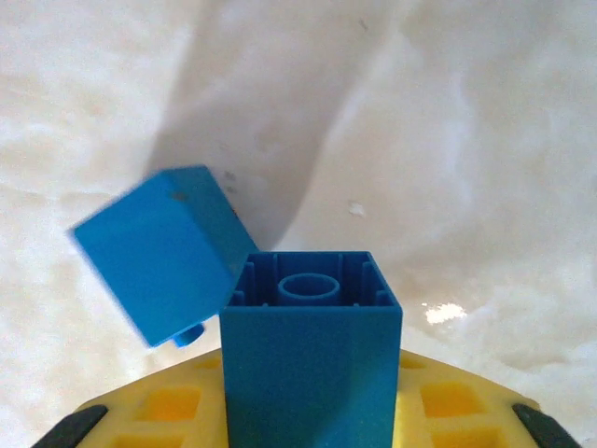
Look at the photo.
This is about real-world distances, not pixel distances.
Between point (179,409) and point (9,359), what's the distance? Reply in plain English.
My estimate is 11.8 cm.
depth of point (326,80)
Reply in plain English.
The depth is 11.2 cm.
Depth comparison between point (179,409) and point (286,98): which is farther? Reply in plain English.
My answer is point (286,98).
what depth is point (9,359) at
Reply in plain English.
Maybe 14.0 cm.
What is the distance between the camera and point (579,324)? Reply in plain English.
Around 12.1 cm.
